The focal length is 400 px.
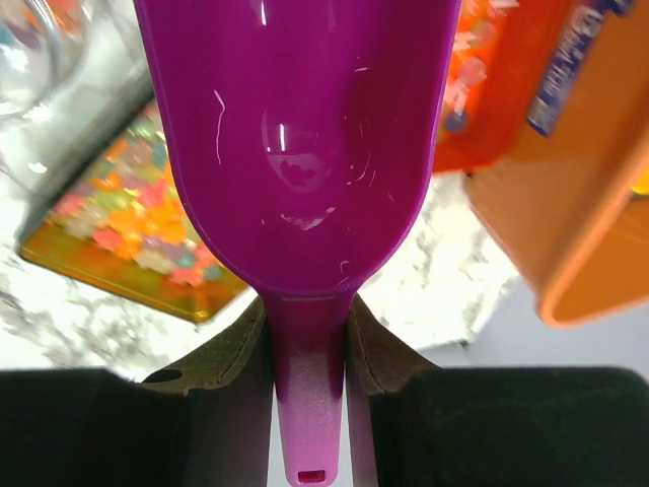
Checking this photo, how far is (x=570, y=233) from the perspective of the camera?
0.953ft

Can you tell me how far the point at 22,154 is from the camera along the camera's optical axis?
0.274 meters

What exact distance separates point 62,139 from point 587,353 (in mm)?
666

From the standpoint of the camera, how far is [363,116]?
91 millimetres

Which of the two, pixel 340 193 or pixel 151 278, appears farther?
pixel 151 278

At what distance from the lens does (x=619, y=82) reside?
0.787 ft

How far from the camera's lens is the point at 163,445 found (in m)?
0.051

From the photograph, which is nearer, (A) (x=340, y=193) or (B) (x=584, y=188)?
(A) (x=340, y=193)

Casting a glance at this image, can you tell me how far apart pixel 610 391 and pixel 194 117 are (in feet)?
0.279

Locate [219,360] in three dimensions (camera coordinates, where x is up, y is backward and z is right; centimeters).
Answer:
(-2.4, -8.4, -2.3)

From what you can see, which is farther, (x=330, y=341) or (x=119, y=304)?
(x=119, y=304)

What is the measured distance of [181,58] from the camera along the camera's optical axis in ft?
0.261

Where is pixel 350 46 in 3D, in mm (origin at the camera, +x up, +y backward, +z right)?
(43, -84, 5)

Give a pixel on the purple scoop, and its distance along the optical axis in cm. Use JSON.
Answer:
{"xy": [294, 132], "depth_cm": 9.2}

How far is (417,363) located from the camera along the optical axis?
0.080 meters

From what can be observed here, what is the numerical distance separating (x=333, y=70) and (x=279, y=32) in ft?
0.044

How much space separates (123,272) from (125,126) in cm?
14.8

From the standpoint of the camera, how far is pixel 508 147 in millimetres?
343
